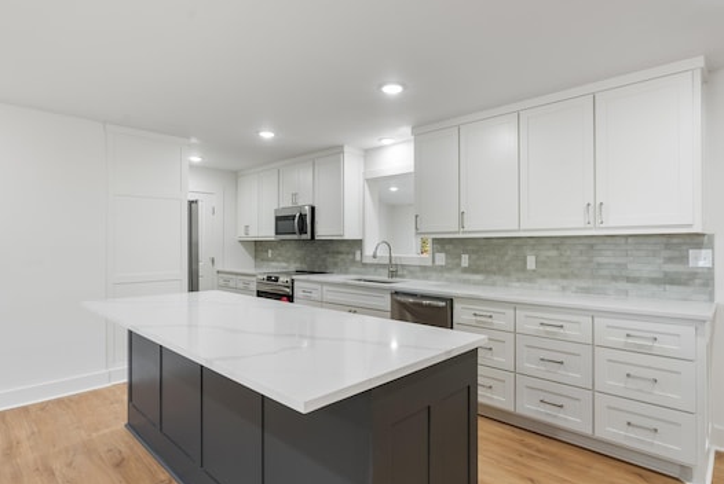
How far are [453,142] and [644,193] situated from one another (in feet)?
4.77

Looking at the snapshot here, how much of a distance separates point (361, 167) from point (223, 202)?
7.80ft

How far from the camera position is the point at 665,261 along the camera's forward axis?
8.60ft

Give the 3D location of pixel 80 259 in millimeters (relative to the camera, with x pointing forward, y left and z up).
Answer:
(3582, 2390, -151)

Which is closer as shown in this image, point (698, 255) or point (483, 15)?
point (483, 15)

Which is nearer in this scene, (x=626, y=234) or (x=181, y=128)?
(x=626, y=234)

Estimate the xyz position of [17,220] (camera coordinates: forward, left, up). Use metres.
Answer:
(3.29, 2.67, 0.16)

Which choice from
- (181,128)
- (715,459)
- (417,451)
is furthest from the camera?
(181,128)

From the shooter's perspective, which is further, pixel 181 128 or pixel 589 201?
pixel 181 128

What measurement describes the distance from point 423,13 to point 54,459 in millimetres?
3165

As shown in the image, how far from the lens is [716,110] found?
8.11 ft

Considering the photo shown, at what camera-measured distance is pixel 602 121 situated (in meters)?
2.62

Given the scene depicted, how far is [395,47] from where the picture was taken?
7.43 ft

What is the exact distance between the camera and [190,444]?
2.06m

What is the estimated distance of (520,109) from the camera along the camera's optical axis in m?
3.01

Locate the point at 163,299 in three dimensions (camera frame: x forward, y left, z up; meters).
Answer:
(2.64, 1.26, -0.36)

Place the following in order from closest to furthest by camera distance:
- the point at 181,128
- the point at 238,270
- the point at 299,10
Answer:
the point at 299,10
the point at 181,128
the point at 238,270

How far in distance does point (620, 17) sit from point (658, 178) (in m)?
0.97

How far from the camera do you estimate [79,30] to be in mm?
2140

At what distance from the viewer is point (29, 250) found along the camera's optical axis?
3340 mm

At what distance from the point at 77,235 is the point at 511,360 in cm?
362

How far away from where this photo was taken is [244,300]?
101 inches

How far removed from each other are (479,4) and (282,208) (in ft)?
12.1
